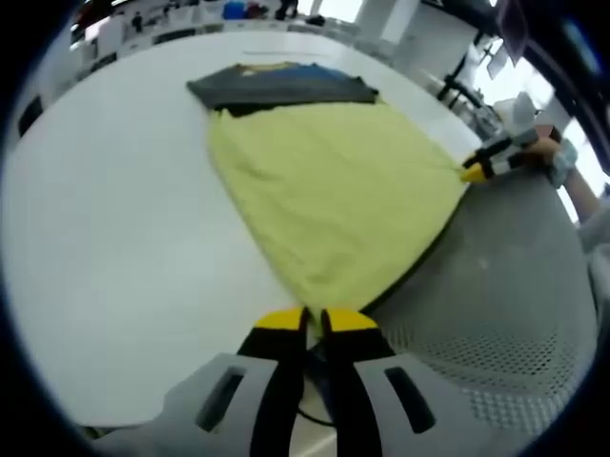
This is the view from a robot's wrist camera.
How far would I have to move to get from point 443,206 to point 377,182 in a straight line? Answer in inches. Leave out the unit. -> 4.1
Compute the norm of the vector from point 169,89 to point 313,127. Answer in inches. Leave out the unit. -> 10.6
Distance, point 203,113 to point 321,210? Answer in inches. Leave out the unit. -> 7.6
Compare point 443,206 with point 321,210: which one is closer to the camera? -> point 321,210
